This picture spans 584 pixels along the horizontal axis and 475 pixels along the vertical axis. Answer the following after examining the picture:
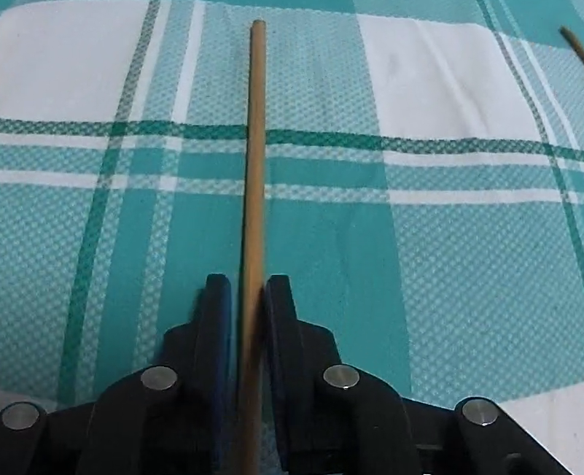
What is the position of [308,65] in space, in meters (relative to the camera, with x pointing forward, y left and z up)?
(0.175, -0.007, 0.070)

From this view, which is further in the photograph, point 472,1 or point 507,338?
point 472,1

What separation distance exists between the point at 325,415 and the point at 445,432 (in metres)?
0.023

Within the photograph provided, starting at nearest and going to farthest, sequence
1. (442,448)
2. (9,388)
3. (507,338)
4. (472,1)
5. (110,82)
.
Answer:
(442,448)
(9,388)
(507,338)
(110,82)
(472,1)

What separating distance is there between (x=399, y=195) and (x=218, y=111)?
7.2 cm

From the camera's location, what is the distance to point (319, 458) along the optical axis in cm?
7.1

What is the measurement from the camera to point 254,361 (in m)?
0.119

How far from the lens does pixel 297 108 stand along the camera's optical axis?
16.4 centimetres

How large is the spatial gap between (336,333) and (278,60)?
11.1 cm

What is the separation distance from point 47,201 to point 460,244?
0.460 ft

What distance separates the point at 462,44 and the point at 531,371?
0.498ft

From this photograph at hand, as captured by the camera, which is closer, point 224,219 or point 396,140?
point 224,219

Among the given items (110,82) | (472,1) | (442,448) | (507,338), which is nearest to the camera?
(442,448)

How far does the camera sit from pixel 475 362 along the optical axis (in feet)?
0.424

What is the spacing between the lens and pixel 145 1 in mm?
183

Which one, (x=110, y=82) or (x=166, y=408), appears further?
(x=110, y=82)

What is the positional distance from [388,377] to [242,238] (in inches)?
2.40

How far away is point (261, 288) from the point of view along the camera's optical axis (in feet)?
0.429

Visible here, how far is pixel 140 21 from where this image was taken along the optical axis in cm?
17.6

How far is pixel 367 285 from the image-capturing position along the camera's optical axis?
0.449ft

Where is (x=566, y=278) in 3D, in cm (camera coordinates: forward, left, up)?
(14.6, -10.2, -1.8)

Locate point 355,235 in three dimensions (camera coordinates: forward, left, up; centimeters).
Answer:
(14.4, -2.0, 0.0)

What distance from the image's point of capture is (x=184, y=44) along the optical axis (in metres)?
0.172
